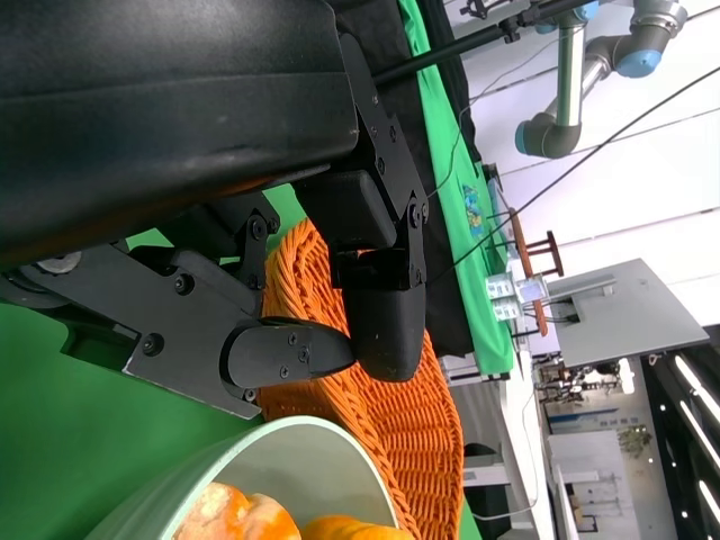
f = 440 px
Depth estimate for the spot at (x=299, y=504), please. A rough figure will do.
Its depth is about 247 mm.
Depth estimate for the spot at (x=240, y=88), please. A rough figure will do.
Its depth is about 69 mm.
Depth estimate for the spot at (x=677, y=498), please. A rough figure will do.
Its depth is about 4857 mm.
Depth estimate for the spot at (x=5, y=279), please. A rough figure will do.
Its depth is about 66 mm.
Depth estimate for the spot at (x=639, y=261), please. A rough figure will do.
Its depth is about 1494 mm.
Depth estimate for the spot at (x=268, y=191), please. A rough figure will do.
Its depth is about 387 mm.
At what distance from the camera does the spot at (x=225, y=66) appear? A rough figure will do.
The camera is 67 mm from the spot at (x=225, y=66).
